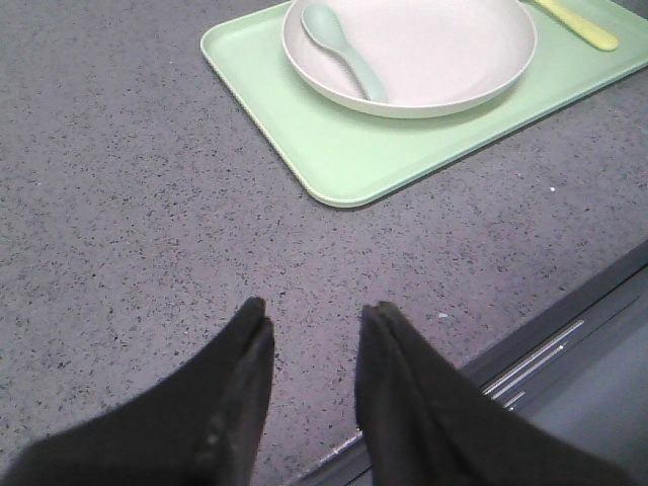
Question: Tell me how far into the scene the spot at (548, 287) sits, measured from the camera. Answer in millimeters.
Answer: 315 mm

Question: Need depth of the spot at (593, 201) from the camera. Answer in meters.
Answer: 0.356 m

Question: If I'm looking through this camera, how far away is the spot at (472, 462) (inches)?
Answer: 2.4 in

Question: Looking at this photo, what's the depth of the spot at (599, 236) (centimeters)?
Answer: 33.7 cm

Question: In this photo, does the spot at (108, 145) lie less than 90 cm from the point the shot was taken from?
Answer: Yes

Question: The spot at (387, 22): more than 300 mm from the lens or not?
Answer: Yes

